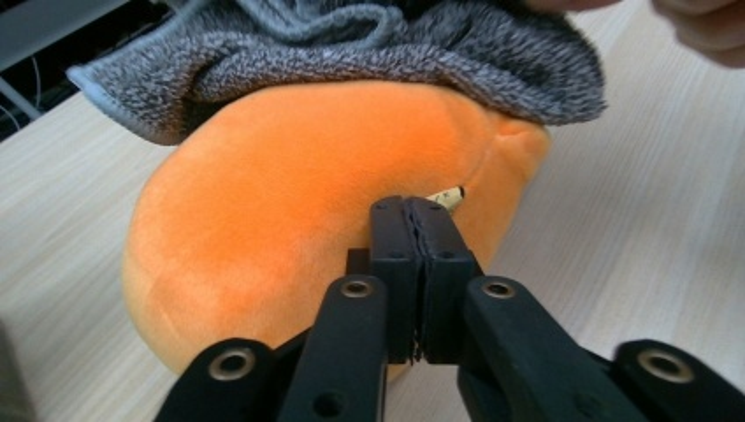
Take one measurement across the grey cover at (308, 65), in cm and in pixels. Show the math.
Actual size ≈ 17.3 cm
Edge pixels: (71, 77), (594, 51)
Size in pixels = √((594 − 71)² + (77 − 51)²) = 524 px
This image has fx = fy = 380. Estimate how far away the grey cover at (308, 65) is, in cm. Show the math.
Depth = focal length × actual size ÷ size in pixels = 380 × 17.3 ÷ 524 = 12.5 cm
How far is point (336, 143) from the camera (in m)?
0.101
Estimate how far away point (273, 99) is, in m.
0.123
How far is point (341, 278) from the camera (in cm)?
7.4
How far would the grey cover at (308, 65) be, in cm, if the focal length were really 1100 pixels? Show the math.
Depth = focal length × actual size ÷ size in pixels = 1100 × 17.3 ÷ 524 = 36.3 cm
